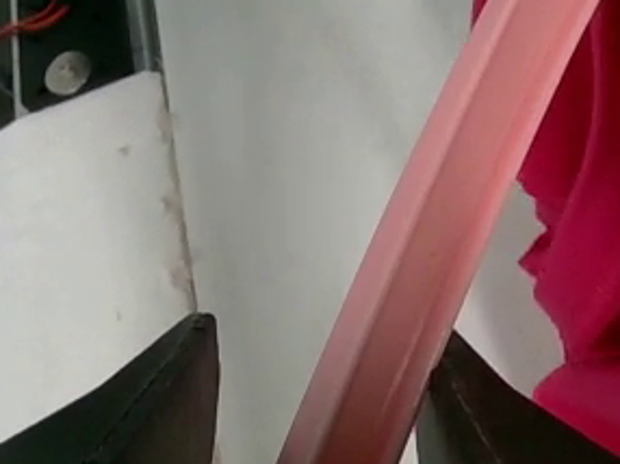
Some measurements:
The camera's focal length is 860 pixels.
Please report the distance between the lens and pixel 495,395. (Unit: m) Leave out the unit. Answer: 0.103
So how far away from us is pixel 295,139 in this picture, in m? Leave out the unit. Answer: 0.442
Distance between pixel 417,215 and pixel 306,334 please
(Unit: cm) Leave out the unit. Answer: 28.9
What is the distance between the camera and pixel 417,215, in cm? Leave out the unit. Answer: 11.3
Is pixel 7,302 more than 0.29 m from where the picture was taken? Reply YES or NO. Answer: YES
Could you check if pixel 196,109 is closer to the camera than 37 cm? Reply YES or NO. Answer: NO
